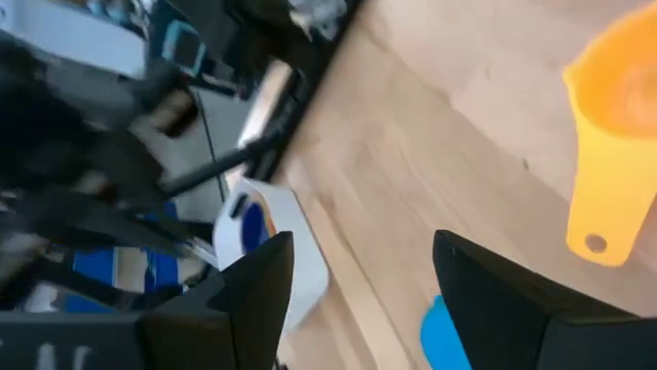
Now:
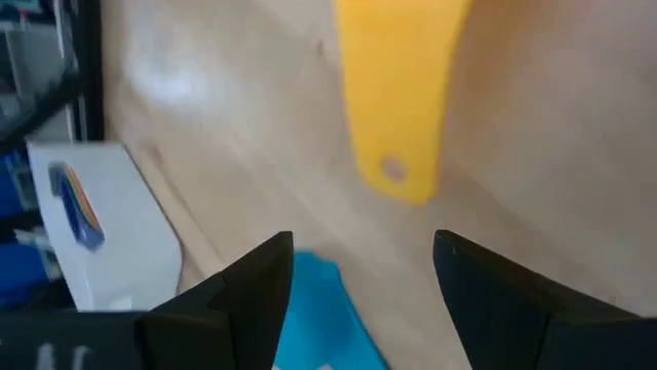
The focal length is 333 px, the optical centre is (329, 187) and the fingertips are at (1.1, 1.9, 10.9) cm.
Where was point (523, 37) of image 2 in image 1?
out of view
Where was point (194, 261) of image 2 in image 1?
[342, 295]
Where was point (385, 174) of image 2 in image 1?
[587, 246]
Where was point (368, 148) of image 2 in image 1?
[578, 227]
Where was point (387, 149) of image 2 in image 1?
[594, 231]
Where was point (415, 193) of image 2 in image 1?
[608, 260]
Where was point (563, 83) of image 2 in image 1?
out of view
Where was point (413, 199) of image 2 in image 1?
[606, 264]
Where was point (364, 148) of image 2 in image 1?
[575, 227]
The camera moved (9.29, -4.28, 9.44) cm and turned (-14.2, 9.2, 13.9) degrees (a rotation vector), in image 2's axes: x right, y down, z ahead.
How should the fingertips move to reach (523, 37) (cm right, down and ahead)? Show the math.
Match in image 1: out of view, so can't triangulate
Depth ≈ 9.4 cm
Right of the camera = (x - centre x) * depth / focal length = (523 - 329) * 9.4 / 333 = 5.5 cm
Down from the camera = (y - centre y) * depth / focal length = (37 - 187) * 9.4 / 333 = -4.2 cm
From the fingertips = (right, down, depth) - fingertips = (5.5, -4.2, 9.4) - (1.1, 1.9, 10.9) = (4.4, -6.1, -1.5) cm
Between the fingers? no
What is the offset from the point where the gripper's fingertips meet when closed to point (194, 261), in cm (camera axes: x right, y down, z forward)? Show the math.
Match in image 1: (342, 295)
Lens distortion: small
With the camera's turn undone = (342, 295) rotated by (14.2, -9.2, -13.9) degrees = (304, 210)
Parallax in x = 304 - 194 = 110 px
Pixels from centre = 304 - 329 = -25 px
Depth = (focal length * move right - pixels from centre * move ahead) / parallax = (333 * 9.29 - (-25) * 9.44) / 110 = (3093.57 - (-236)) / 110 = 3329.57 / 110 = 30.3 cm
Right of the camera = (x - centre x) * depth / focal length = (194 - 329) * 30.3 / 333 = -12.3 cm
Down from the camera = (y - centre y) * depth / focal length = (261 - 187) * 30.3 / 333 = 6.7 cm
From the fingertips = (right, down, depth) - fingertips = (-12.3, 6.7, 30.3) - (1.1, 1.9, 10.9) = (-13.4, 4.8, 19.4) cm
Between the fingers? no
